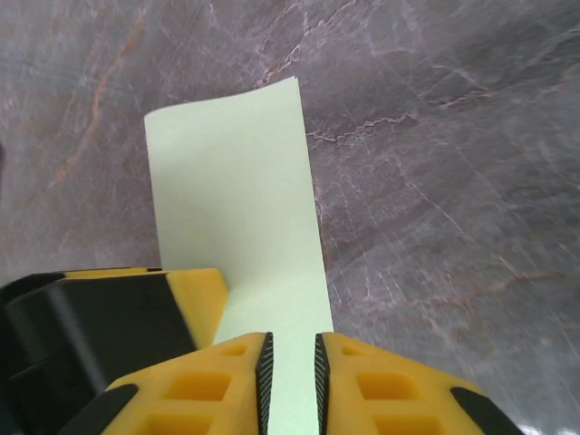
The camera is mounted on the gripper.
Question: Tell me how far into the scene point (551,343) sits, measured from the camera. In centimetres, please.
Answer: 10.9 cm

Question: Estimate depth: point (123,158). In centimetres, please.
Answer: 23.8 cm

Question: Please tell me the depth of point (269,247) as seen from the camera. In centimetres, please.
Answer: 17.0 cm

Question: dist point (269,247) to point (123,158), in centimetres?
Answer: 13.5 cm

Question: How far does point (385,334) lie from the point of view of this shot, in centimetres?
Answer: 13.9 cm

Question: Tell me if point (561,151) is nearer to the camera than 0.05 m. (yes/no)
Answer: no

